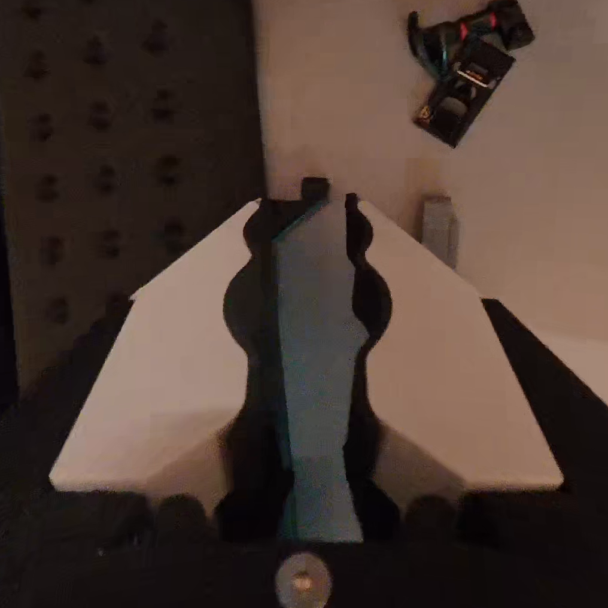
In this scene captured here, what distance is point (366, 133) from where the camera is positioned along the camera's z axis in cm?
15.7

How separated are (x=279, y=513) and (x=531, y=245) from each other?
0.118m

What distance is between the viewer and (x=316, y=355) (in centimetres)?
16.8

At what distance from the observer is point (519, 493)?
0.214ft

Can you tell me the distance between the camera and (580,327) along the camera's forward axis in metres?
0.149

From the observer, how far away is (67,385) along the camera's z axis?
0.255 feet

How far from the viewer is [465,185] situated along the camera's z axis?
15.2 cm

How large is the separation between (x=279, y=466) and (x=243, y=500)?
1.5cm

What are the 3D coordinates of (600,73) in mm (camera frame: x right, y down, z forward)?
(90, -71, 138)

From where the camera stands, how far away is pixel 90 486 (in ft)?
0.215

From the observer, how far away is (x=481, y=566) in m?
0.054

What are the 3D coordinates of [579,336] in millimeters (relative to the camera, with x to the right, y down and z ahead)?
(85, 9, 149)

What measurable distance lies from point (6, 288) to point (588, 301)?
0.258 m

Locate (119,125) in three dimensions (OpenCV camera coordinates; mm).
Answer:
(-62, -61, 156)

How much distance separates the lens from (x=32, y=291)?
0.173 metres

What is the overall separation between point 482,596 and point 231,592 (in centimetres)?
2.5
